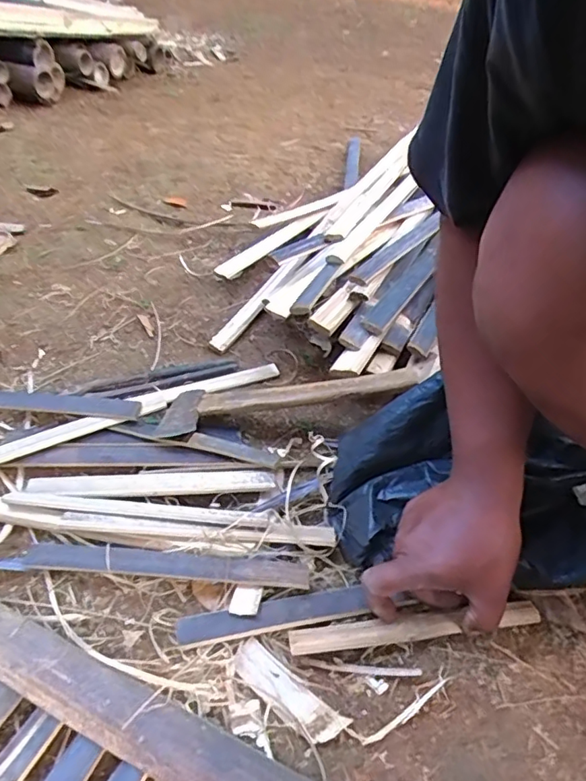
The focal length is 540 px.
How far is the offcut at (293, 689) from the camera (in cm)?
41.4
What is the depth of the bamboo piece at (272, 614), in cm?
44.7
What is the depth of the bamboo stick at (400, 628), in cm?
44.5
